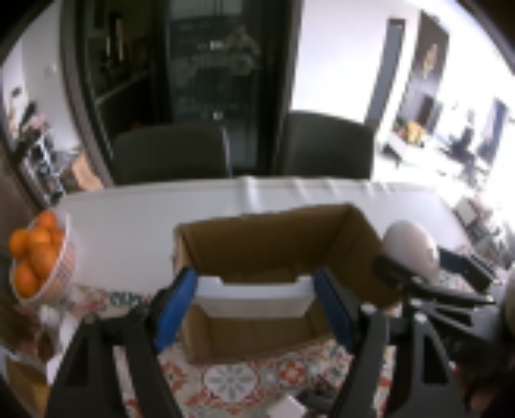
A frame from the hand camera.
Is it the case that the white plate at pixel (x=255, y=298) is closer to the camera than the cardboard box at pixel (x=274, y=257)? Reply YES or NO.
YES
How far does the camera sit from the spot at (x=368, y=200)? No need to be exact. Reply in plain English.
Close to 19 in.
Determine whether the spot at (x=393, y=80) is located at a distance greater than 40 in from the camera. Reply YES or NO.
YES
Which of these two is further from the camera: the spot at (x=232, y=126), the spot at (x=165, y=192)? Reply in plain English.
The more distant is the spot at (x=232, y=126).
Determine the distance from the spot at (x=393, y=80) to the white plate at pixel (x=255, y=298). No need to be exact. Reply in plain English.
Close to 121 in.
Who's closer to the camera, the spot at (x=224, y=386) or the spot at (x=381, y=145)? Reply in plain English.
That would be the spot at (x=224, y=386).
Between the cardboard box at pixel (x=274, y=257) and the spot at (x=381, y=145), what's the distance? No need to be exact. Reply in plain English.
I'd say 114 in.
